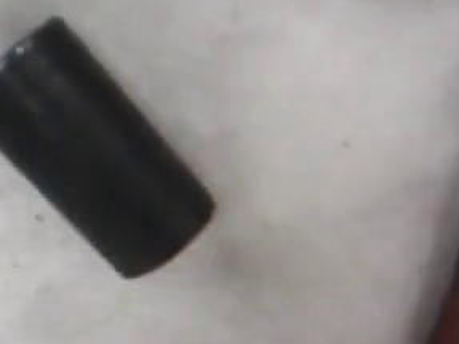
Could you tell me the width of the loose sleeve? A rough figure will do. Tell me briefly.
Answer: Roughly 2 centimetres.
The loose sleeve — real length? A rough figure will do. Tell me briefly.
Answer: That's around 4 centimetres.
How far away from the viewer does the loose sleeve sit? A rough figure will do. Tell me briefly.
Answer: Looks like 11 centimetres.
